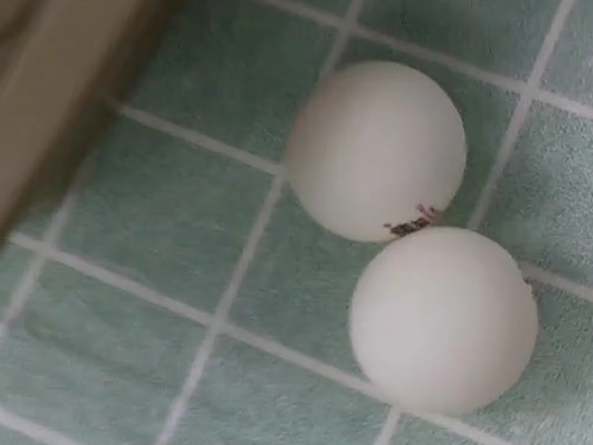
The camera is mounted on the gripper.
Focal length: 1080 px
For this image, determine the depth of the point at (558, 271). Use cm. Looks like 25.1 centimeters.
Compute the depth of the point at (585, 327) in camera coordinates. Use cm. The camera is 24.8 centimeters from the point at (585, 327).
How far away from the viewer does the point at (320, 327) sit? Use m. Maybe 0.258 meters.
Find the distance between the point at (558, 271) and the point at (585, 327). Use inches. They're about 0.6 inches apart.
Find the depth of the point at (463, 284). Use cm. I'd say 21.9 centimeters.
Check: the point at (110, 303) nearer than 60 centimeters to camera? Yes.
